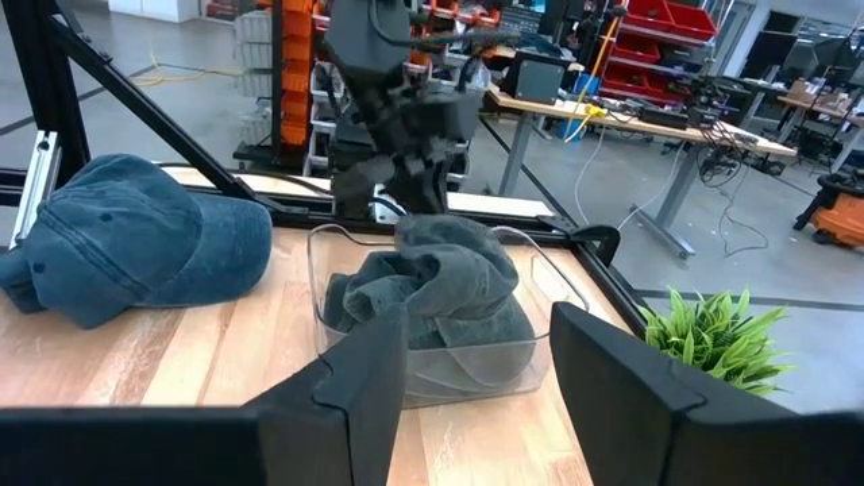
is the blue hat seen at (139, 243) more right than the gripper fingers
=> no
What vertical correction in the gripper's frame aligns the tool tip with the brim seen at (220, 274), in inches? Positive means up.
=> -5.5
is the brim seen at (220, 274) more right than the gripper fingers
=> no
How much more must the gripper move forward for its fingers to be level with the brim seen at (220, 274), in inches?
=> 13.1
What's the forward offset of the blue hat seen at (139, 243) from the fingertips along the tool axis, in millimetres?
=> 294
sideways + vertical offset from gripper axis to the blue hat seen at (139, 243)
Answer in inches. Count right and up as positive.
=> -11.6, -3.5
